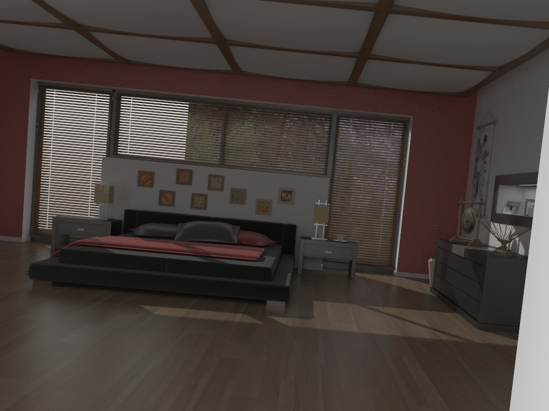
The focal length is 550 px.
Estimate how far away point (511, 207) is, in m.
5.788
